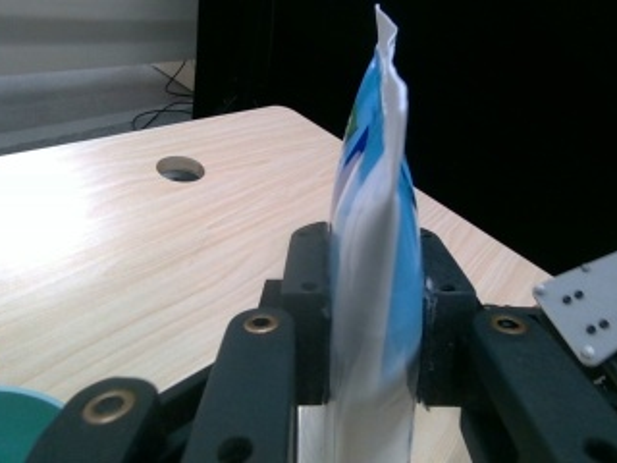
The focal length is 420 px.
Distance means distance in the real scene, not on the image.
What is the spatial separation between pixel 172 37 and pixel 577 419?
1870 mm

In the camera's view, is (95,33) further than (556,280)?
Yes

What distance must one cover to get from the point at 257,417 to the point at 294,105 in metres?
1.471

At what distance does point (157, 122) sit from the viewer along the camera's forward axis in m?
1.790

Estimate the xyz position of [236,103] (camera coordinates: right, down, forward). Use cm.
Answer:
(-26.3, -46.8, 153.8)

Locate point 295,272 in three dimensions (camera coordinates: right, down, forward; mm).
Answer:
(-2, 9, 86)

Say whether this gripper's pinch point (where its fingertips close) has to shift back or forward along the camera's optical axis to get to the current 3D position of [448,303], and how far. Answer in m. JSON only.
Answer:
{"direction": "back", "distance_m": 0.036}

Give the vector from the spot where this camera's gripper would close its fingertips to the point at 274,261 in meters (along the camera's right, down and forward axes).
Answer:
(-0.044, 0.020, 0.269)

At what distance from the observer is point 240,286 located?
0.348 m

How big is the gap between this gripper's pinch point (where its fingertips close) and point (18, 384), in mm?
239

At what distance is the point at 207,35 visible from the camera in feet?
4.316

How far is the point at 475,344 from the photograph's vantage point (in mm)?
70

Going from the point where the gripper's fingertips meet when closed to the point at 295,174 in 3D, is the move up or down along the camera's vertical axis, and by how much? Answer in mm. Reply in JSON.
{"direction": "up", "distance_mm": 76}

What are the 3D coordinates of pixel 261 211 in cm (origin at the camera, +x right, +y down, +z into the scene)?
(-4.8, -2.1, 43.5)

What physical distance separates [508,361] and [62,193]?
1.322 ft

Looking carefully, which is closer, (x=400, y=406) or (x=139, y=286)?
(x=400, y=406)

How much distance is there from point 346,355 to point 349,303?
0.41 inches

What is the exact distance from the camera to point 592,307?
0.227m

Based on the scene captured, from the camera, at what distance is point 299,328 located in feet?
0.261

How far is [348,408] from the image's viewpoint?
8.0 centimetres

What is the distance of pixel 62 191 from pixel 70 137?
1348mm

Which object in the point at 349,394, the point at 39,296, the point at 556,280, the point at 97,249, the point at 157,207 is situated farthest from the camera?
the point at 157,207

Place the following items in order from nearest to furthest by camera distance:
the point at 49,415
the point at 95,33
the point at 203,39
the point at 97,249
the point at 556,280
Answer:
the point at 49,415, the point at 556,280, the point at 97,249, the point at 203,39, the point at 95,33

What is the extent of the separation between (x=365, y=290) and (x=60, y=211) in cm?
36.2

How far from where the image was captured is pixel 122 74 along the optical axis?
1.958 m

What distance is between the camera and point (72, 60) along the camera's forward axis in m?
1.406
